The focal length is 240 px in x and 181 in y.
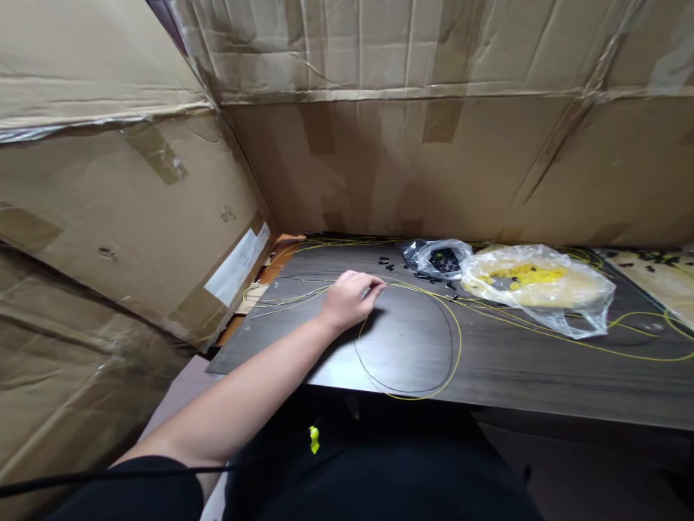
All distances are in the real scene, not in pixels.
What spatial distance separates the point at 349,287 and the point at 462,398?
24.4 cm

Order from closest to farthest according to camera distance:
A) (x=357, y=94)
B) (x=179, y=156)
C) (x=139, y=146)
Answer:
(x=139, y=146) < (x=179, y=156) < (x=357, y=94)

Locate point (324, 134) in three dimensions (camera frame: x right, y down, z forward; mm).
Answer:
(-43, -328, 460)

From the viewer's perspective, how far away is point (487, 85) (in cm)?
33.8

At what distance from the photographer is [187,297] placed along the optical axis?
0.377 meters

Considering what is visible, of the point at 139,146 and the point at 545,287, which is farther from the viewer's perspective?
the point at 545,287

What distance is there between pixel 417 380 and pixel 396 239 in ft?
1.446

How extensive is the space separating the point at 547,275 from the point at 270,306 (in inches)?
23.10

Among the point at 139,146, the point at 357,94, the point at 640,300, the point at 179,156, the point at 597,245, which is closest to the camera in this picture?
the point at 139,146

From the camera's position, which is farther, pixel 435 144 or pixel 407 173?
pixel 407 173

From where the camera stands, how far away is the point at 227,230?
45.8 cm

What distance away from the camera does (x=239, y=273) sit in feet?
1.660

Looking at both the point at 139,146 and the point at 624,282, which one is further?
the point at 624,282

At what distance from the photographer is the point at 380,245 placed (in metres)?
0.634

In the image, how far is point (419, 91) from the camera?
36.5 centimetres

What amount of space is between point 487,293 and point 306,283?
36.8 centimetres

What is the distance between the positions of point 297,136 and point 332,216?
25.4 centimetres

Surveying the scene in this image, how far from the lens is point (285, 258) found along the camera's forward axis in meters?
0.642

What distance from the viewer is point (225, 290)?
46.4 cm

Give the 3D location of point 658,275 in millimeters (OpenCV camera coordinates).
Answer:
(662, 42, 457)

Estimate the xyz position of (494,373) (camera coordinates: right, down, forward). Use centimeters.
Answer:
(21.3, 21.5, 33.0)

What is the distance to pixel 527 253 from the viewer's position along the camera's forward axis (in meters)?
0.480

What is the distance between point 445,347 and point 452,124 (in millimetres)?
495
